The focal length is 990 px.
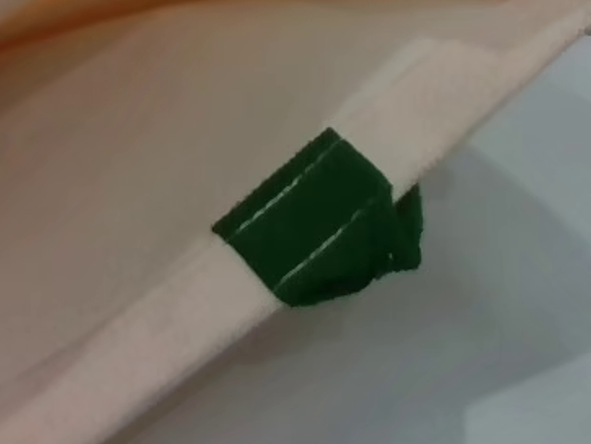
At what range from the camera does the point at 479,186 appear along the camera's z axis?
13.62 inches

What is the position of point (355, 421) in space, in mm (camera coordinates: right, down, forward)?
(17, 56, 278)

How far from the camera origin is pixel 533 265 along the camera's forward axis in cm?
31.7

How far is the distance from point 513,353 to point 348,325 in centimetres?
5.0

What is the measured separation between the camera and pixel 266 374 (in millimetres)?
293

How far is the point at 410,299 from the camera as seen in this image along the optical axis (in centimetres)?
31.0

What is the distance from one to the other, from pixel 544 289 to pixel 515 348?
2.6 cm

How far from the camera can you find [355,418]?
0.279 metres

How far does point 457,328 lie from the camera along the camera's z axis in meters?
0.300

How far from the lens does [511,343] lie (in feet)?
0.966

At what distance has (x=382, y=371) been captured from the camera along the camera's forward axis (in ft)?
0.952

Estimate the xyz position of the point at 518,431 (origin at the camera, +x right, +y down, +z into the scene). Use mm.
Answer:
(62, 58, 272)

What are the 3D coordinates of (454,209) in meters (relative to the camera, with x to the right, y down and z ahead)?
(0.055, -0.004, 0.338)

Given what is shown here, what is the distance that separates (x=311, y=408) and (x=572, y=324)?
8.4 centimetres

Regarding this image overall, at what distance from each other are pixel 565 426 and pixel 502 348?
1.24 inches

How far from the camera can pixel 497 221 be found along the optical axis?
13.10 inches
